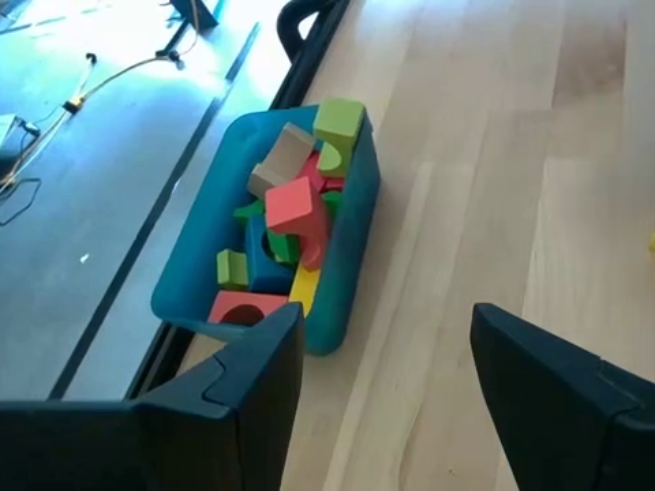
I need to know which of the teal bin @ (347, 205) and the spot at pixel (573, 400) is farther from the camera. The teal bin @ (347, 205), by depth.
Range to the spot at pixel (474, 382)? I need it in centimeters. Looks like 26 cm.
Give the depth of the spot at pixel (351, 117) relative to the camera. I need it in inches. Close to 12 in.
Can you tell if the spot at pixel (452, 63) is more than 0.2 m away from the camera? Yes.
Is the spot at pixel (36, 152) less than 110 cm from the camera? No.
